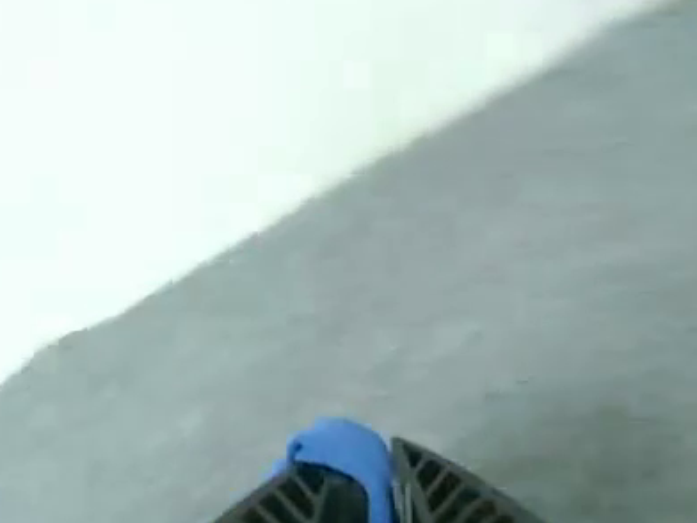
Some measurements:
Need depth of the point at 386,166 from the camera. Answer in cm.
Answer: I'd say 54.5 cm.
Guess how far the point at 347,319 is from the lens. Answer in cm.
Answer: 46.6 cm.
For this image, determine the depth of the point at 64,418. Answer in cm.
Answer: Estimated at 49.7 cm.
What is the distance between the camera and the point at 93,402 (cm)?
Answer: The camera is 49.7 cm from the point at 93,402.
